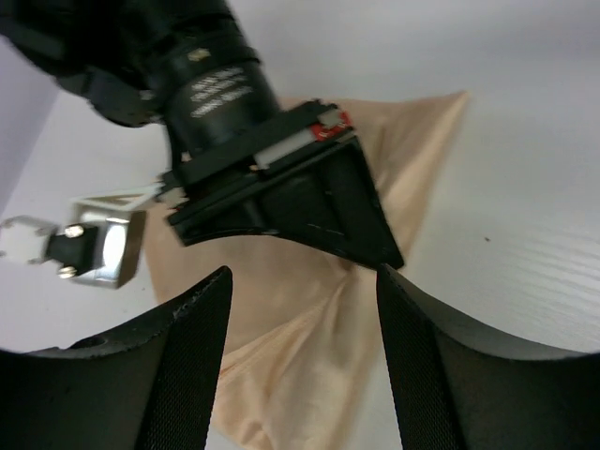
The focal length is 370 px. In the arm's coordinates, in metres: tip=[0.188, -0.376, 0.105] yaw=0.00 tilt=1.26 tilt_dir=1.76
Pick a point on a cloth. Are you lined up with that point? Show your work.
Cloth: pixel (303, 344)
Going straight down, the gripper lands at: (370, 296)
Error right in the image ≈ -0.051 m
Error up in the image ≈ -0.026 m
Image right, in the arm's axes = (cos(yaw), sin(yaw)) = (cos(0.00), sin(0.00)) = (1.000, 0.000)
Image up, in the arm's axes = (-sin(yaw), cos(yaw)) = (0.000, 1.000)
Move = error right × image right + error up × image up = -0.051 × (1.000, 0.000) + (-0.026) × (0.000, 1.000) = (-0.051, -0.026) m
Target = tip + move = (0.188, -0.376) + (-0.051, -0.026) = (0.137, -0.402) m
Distance to move = √((-0.051)² + (-0.026)²) = 0.057 m
Lined up (within 0.02 m)? 0.057 ≥ 0.02, so no
